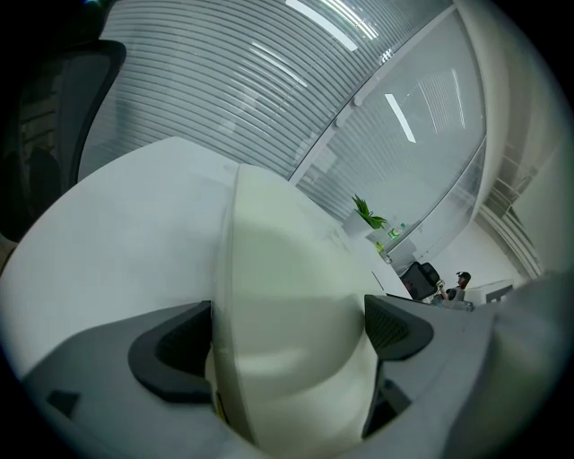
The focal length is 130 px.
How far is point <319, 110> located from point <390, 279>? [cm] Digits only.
71.9
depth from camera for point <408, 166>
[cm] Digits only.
49.6
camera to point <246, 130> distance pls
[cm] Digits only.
34.2
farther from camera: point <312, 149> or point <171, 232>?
point <312, 149>
